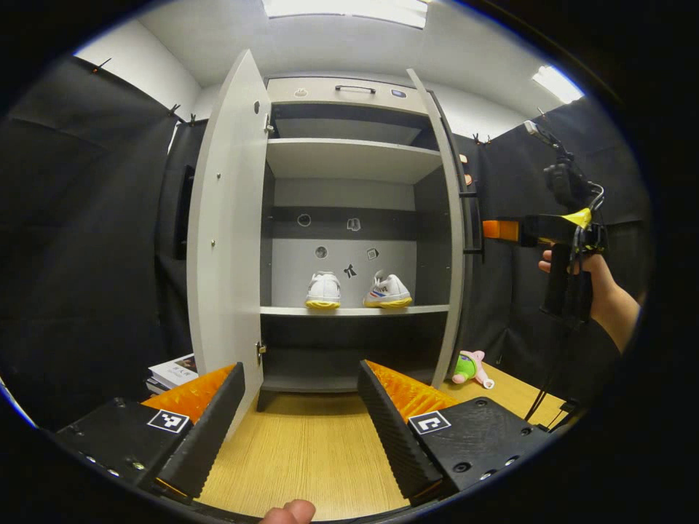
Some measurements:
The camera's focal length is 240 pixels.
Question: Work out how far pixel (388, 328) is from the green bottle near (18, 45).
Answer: I can't spot any green bottle.

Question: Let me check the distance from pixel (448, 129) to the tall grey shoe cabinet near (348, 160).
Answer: 12.1 inches

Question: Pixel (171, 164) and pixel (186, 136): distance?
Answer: 8.2 inches

